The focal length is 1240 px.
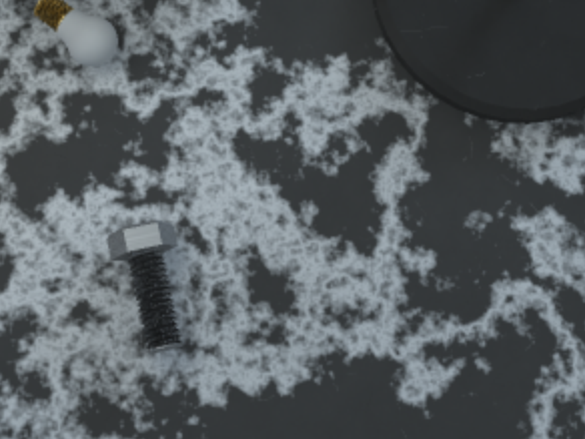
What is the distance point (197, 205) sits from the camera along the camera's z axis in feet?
2.215

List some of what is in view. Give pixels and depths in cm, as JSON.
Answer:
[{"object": "bolt", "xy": [151, 277], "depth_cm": 64.0}, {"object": "bulb", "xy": [79, 31], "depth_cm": 65.9}]

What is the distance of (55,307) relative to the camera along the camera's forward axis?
0.655 metres

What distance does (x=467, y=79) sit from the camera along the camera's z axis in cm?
68.9

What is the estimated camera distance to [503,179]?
2.296 feet

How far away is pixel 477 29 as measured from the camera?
2.283 feet

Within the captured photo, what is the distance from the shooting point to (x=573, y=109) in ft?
2.290

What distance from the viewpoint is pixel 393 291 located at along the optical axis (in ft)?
2.230
